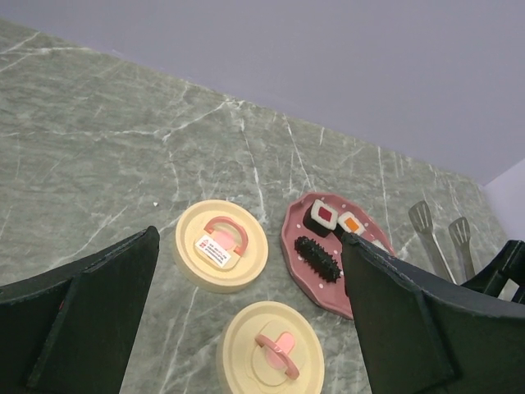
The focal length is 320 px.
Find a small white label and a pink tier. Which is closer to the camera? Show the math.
Small white label: pixel (210, 248), depth ≈ 36.5 cm
Pink tier: pixel (329, 295), depth ≈ 41.0 cm
Comparison: 36.5 < 41.0
Closer to the camera: small white label
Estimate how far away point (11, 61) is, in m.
0.42
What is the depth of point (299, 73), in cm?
57.8
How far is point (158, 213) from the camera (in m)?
0.39
